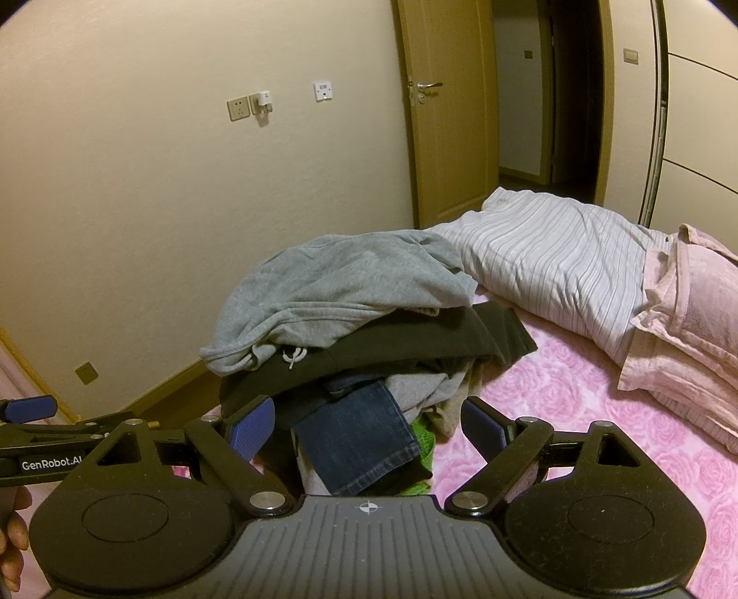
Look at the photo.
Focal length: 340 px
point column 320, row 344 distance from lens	44.9 cm
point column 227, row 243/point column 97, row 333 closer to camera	Point column 97, row 333
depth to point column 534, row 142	275.1 cm
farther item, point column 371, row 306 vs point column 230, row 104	Point column 230, row 104
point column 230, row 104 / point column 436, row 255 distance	109.5 cm
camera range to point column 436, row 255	53.7 cm
